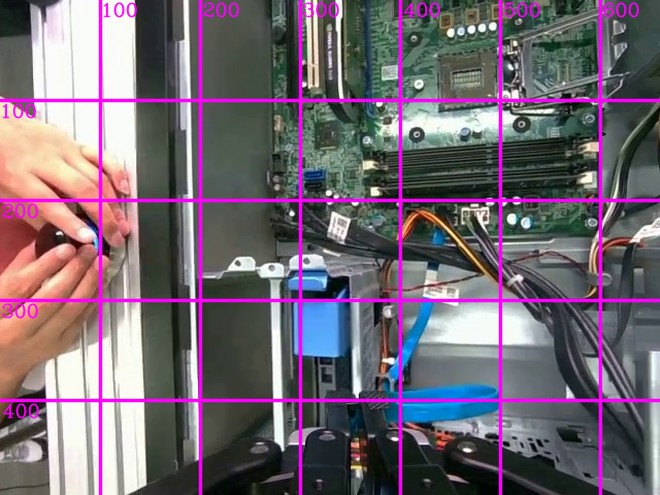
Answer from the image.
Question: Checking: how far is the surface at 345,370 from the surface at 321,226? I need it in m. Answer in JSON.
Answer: {"answer_m": 0.104}

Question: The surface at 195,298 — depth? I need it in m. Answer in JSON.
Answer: {"answer_m": 0.201}

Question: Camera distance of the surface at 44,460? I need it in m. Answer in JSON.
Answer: {"answer_m": 1.467}

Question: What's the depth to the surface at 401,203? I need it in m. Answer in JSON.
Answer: {"answer_m": 0.310}

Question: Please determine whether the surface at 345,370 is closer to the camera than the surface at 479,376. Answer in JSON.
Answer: {"answer": true}

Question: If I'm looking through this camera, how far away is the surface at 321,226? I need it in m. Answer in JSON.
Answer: {"answer_m": 0.272}

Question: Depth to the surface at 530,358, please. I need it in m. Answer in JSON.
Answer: {"answer_m": 0.311}

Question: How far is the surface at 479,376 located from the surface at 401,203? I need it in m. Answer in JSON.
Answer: {"answer_m": 0.150}

